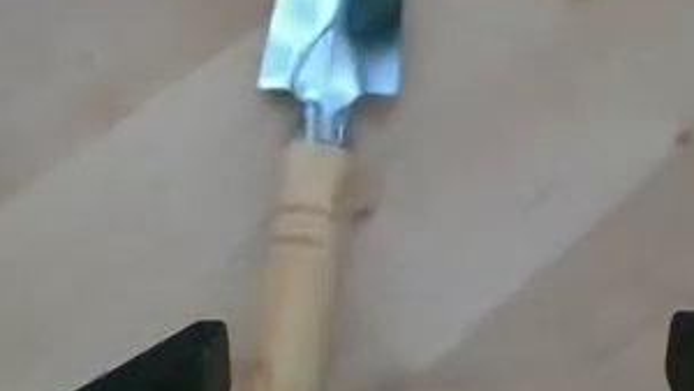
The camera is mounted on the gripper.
[request] Straight-line distance, the wood-handled trowel at x=311, y=181 to the spot at x=660, y=75?
[reply] 9.6 centimeters.
[request] How far away does the wood-handled trowel at x=311, y=181 sit from the point where this was shot?
[reply] 18.1 centimeters.
[request] The spot at x=10, y=151 — depth?
[reply] 18.2 centimeters.
[request] Please report the distance between the lens and the spot at x=313, y=186.
[reply] 18.1 centimeters.
